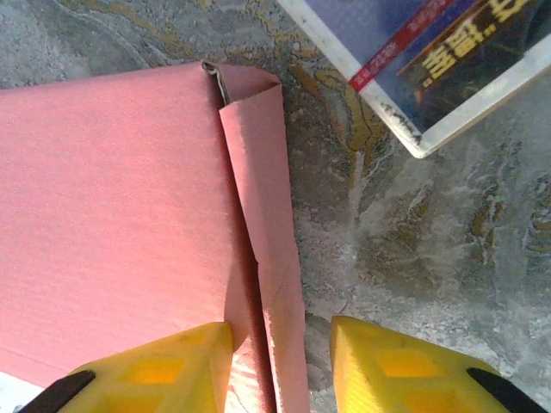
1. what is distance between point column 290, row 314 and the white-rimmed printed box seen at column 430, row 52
0.081 meters
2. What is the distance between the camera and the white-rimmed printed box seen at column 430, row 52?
0.055 meters
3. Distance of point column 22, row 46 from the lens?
0.117 meters
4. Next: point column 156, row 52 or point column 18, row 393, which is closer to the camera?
point column 156, row 52
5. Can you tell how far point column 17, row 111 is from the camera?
0.102 meters
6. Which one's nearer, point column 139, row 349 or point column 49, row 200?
point column 139, row 349
